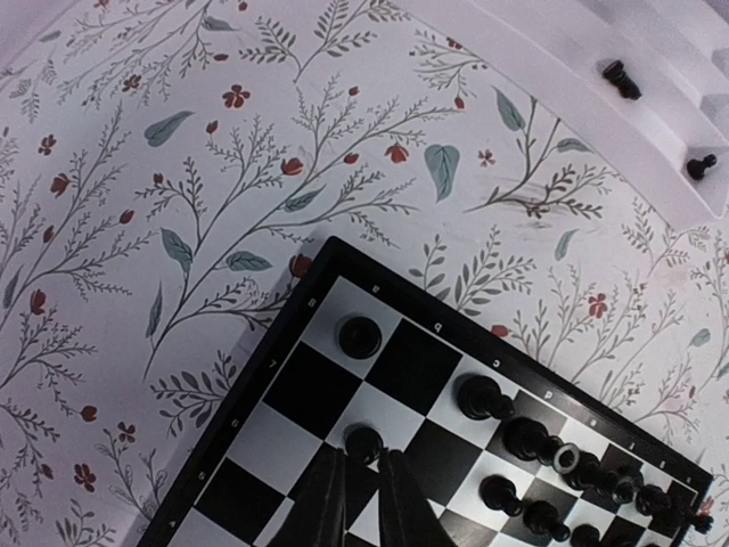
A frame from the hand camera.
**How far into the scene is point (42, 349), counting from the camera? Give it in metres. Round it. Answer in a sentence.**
The estimated depth of point (42, 349) from the camera is 0.17 m.

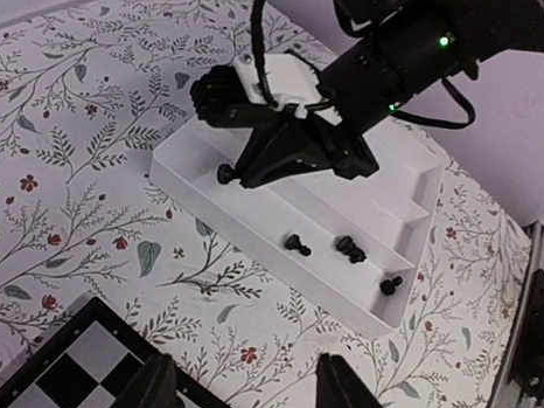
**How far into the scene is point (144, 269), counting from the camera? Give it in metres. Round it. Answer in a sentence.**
The estimated depth of point (144, 269) from the camera is 0.31 m.

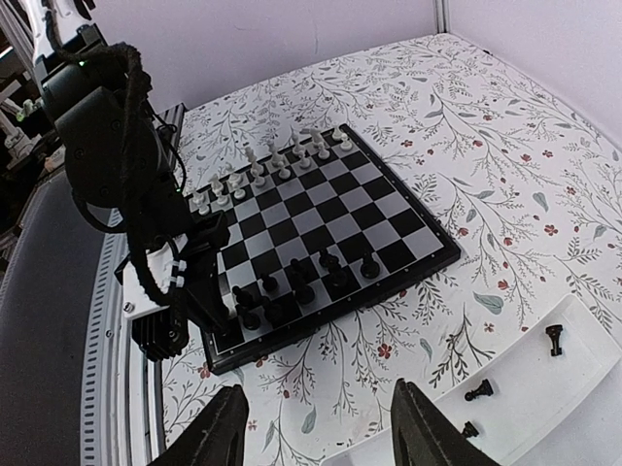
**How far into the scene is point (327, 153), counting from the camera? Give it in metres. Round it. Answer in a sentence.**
The estimated depth of point (327, 153) from the camera is 0.45 m.

